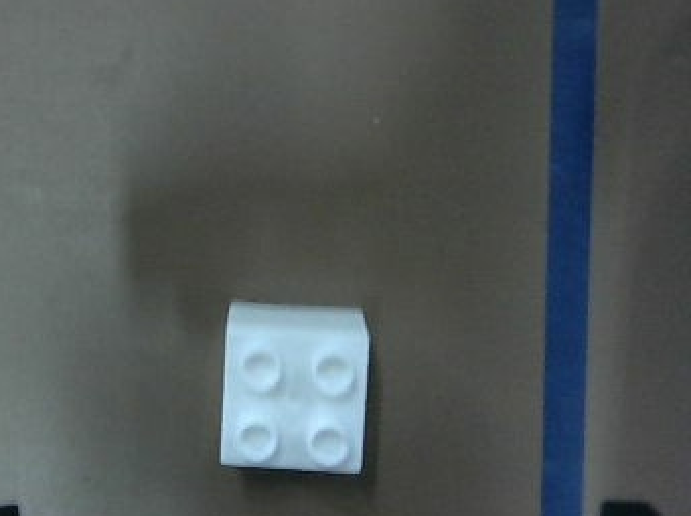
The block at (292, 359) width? That'd be about 3.2 centimeters.
